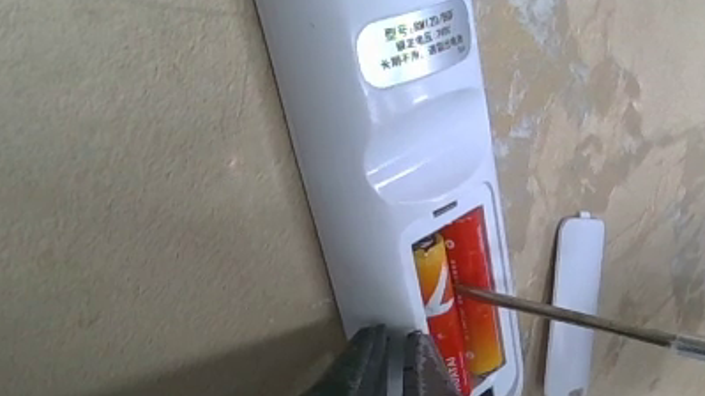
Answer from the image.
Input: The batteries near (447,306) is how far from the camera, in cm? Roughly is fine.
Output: about 15 centimetres
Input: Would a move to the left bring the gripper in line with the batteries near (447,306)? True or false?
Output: false
